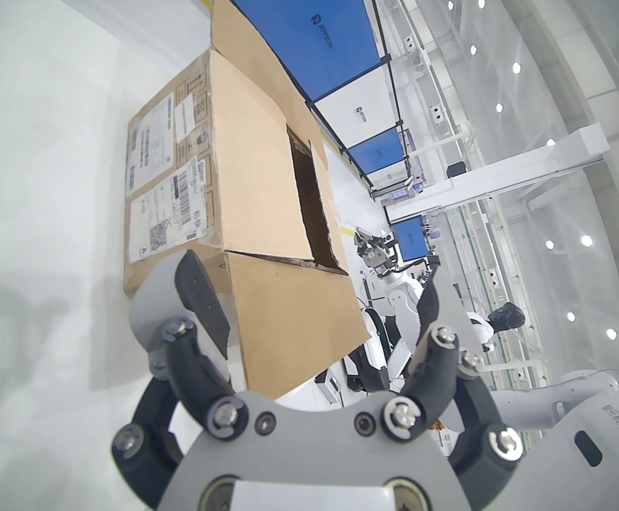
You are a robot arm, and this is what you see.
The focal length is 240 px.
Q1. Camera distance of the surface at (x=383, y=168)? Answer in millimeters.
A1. It's roughly 4859 mm from the lens.

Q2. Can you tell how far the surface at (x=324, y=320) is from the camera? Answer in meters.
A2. Close to 0.292 m.

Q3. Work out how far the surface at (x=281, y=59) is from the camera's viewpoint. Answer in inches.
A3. I'd estimate 90.7 in.

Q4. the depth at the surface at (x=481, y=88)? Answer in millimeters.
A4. I'd estimate 4992 mm.

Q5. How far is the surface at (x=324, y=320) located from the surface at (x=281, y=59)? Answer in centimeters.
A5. About 288.1 cm.

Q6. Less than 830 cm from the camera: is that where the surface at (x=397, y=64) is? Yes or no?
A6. Yes

